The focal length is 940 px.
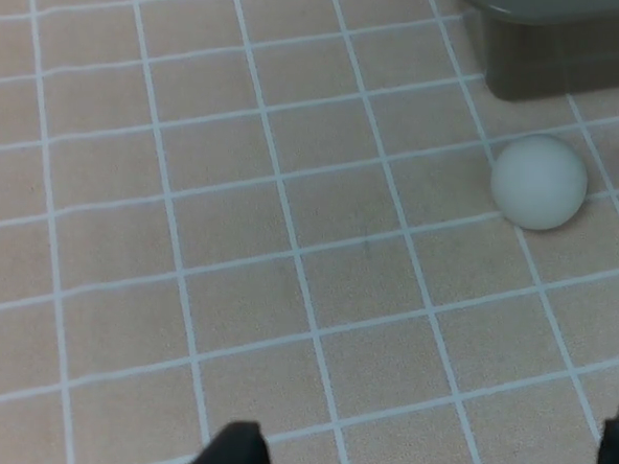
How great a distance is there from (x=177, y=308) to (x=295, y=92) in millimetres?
122

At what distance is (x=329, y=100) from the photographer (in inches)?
17.23

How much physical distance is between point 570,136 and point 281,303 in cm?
15.5

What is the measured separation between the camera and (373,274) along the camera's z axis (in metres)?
0.387

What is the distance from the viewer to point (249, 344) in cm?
37.1

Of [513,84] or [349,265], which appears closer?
[349,265]

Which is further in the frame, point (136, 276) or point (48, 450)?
point (136, 276)

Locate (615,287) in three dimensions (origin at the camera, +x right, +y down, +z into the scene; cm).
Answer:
(12.6, 2.3, 38.0)

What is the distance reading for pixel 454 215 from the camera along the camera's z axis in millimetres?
401

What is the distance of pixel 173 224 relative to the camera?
40.3cm

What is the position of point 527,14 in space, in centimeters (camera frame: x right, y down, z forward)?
(8.0, -8.0, 34.3)

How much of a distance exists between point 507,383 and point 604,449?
259 mm

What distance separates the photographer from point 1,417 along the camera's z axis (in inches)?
14.09

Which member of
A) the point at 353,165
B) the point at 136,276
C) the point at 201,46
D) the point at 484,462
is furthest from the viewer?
the point at 201,46

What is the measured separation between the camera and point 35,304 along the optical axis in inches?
15.09

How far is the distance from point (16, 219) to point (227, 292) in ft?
0.307

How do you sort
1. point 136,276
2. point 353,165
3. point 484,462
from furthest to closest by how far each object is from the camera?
point 353,165 > point 136,276 > point 484,462

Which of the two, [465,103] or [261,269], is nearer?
[261,269]

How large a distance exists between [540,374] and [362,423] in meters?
0.072

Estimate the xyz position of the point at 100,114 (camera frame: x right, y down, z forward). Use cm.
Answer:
(-9.2, -5.2, 43.5)

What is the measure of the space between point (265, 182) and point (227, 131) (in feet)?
0.108

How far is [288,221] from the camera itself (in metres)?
0.402

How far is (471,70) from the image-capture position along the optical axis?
1.465 ft
